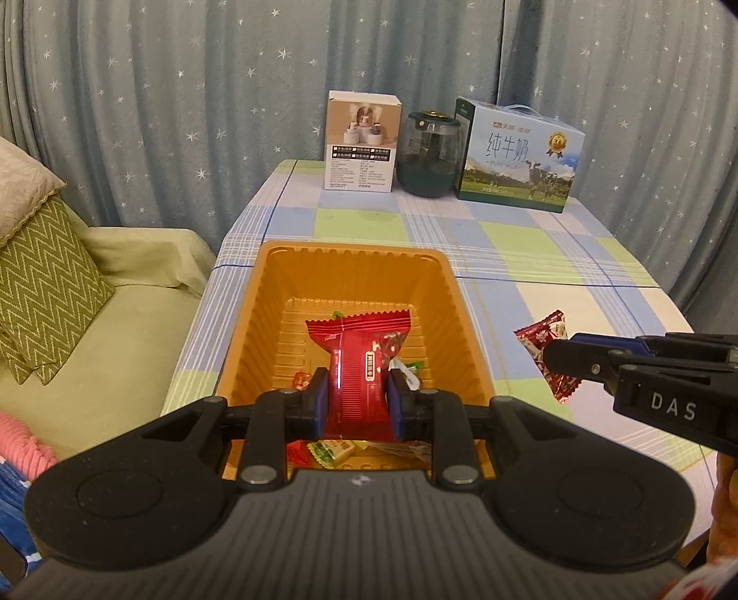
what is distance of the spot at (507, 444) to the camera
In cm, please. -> 7.4
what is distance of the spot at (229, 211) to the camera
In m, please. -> 0.927
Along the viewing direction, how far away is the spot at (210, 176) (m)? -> 0.849
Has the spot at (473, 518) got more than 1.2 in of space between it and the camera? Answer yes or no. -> Yes.
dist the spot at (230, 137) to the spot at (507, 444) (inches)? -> 36.6
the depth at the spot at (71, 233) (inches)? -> 27.4
